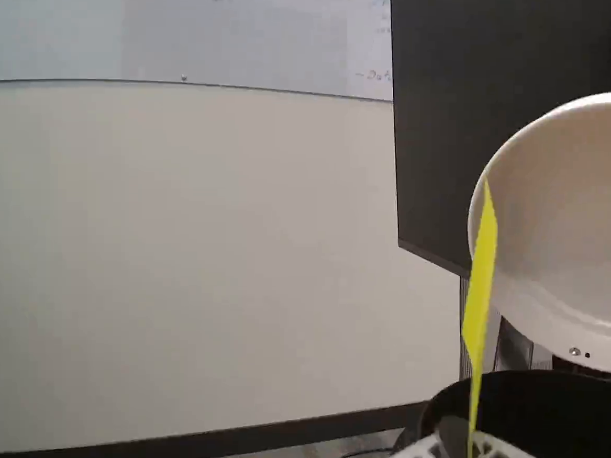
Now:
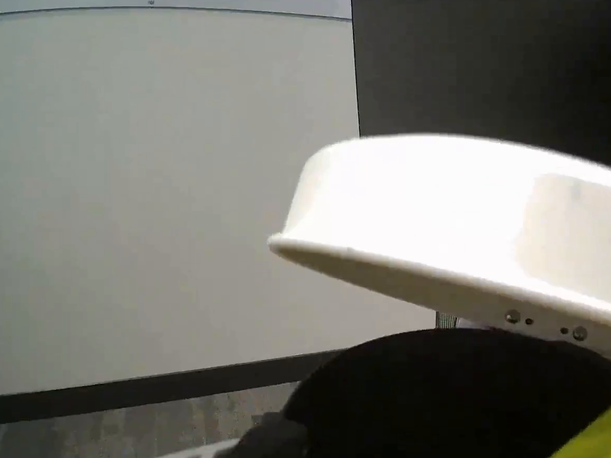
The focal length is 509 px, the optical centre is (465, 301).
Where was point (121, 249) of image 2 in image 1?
[143, 311]
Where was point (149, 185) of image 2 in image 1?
[174, 250]
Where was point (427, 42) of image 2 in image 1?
[469, 131]
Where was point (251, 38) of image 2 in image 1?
[276, 116]
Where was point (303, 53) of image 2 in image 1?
[324, 130]
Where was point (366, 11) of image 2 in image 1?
[409, 101]
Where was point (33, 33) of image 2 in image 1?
[67, 100]
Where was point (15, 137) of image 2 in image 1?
[45, 200]
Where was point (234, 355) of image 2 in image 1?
[247, 417]
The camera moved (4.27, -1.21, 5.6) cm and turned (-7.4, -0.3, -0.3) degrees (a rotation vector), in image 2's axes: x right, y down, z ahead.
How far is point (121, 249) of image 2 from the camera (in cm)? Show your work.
In image 1: (143, 311)
Lens distortion: too large to triangulate
Estimated depth ≈ 144.8 cm
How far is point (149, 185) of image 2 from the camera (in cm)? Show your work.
In image 1: (174, 250)
Lens distortion: too large to triangulate
Estimated depth ≈ 141.0 cm
